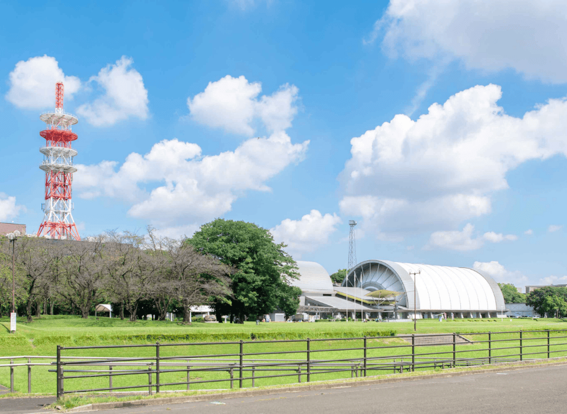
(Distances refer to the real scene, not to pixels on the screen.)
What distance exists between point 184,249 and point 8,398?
39019 mm

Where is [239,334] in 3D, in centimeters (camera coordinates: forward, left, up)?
(3881, 354, -1031)

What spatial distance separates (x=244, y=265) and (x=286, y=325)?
28.5ft

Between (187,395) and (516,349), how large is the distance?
1166 inches

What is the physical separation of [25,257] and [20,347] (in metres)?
24.1

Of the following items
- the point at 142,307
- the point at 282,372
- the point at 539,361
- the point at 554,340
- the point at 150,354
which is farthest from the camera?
the point at 142,307

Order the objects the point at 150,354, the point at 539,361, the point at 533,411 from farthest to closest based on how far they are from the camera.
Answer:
the point at 150,354 → the point at 539,361 → the point at 533,411

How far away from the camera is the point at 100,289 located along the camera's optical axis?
53.7 metres

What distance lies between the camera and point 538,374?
16469 mm

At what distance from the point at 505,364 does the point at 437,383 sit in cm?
489

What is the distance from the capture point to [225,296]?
55344mm

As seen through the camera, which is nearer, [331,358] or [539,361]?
[539,361]

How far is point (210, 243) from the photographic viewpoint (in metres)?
55.2

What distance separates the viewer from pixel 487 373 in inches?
671

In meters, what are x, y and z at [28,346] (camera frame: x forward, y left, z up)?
(31.44, 16.65, -9.14)

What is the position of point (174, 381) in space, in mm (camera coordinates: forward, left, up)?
(19906, 4527, -7237)

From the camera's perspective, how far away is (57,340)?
32938mm

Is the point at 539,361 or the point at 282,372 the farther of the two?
the point at 282,372

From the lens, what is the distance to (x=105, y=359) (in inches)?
501

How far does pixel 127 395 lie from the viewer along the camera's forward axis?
41.4 ft

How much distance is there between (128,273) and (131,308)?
378 cm

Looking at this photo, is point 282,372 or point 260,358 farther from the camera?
point 260,358

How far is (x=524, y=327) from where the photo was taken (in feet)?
182
